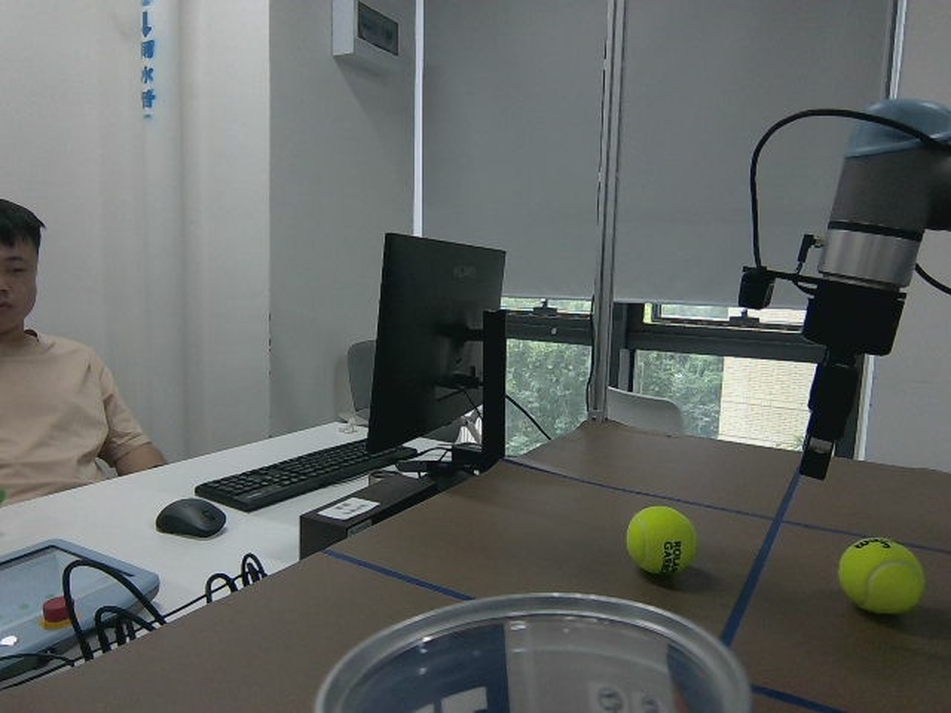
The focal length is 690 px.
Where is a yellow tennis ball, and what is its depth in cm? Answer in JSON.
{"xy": [880, 572], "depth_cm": 61.2}
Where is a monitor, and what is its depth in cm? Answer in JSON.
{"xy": [440, 285], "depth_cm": 111.6}
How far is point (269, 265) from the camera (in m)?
2.235
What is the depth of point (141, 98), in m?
2.263
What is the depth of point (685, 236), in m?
2.464
